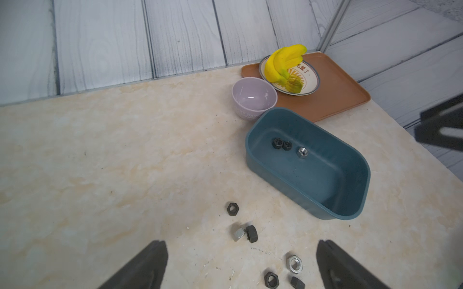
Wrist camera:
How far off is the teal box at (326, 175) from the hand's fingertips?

About 0.348 m.

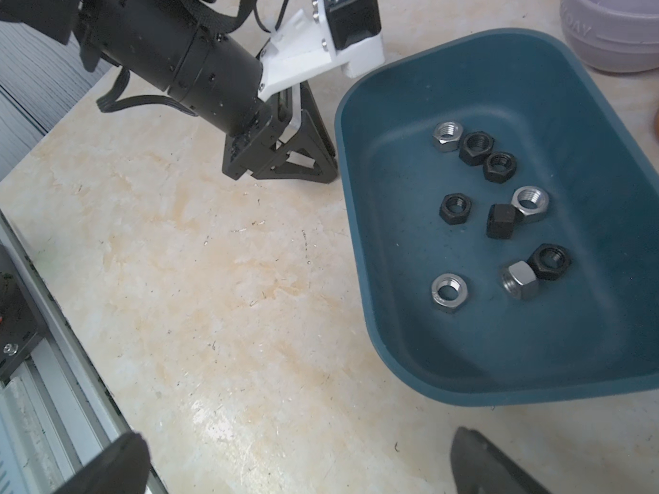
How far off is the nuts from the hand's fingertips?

About 0.206 m.

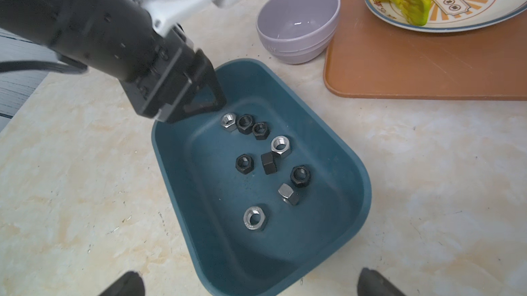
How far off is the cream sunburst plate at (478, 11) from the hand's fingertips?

About 0.389 m.

